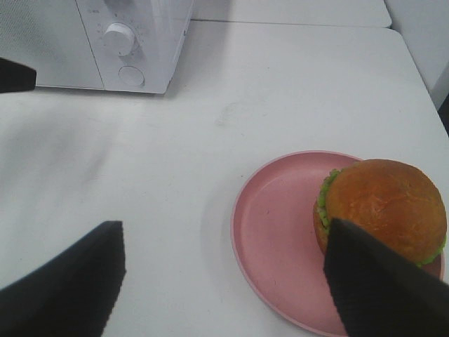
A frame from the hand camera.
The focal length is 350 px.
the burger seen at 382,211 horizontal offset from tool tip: right 5.2 in
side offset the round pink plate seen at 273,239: right 2.3 in
